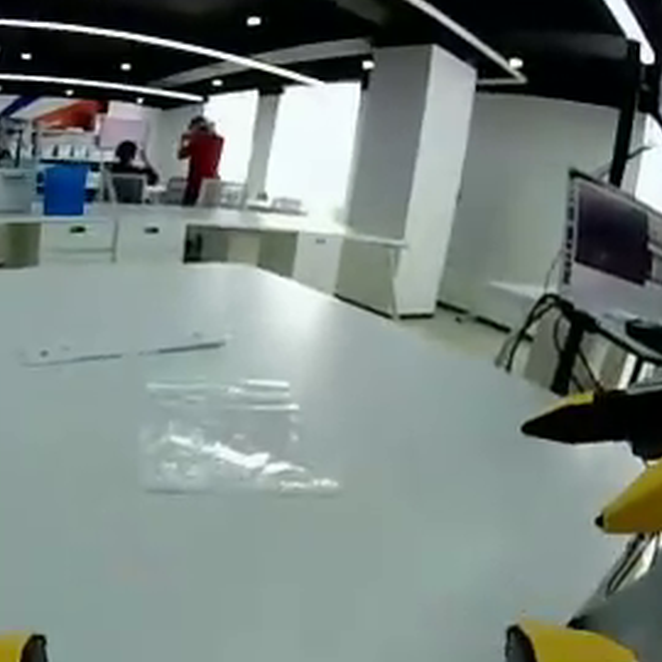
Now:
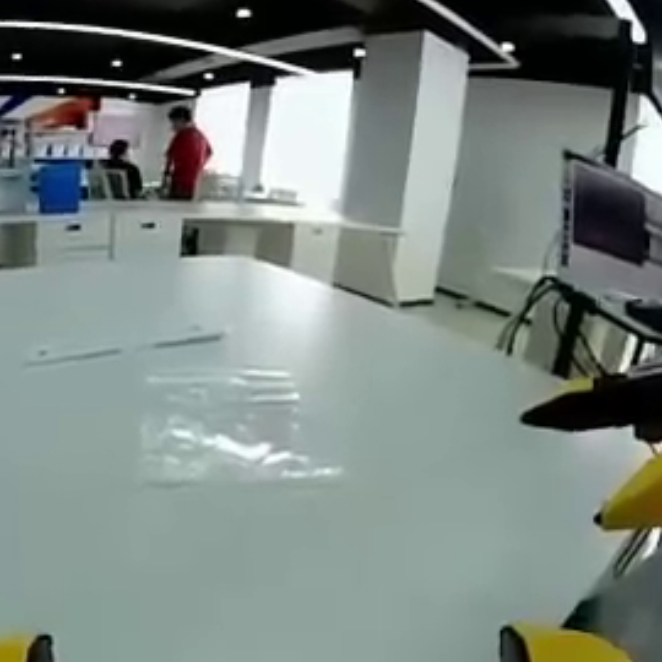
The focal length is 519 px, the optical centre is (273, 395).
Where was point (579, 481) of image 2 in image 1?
[578, 492]
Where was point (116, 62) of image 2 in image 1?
[125, 65]
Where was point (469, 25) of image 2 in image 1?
[478, 40]
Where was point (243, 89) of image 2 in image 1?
[251, 97]
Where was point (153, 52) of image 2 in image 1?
[162, 57]
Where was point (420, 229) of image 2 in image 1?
[423, 242]
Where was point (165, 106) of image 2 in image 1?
[172, 111]
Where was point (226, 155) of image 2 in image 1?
[232, 163]
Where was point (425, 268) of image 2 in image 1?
[426, 282]
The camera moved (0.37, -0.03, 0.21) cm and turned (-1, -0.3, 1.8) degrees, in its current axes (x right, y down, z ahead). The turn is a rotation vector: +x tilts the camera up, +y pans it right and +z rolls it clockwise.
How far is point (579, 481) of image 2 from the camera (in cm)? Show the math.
Match in image 1: (578, 492)
Lens distortion: too large to triangulate
Estimated depth: about 46.9 cm
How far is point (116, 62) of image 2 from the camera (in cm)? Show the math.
Match in image 1: (125, 65)
Lens distortion: too large to triangulate
Estimated depth: about 548.5 cm
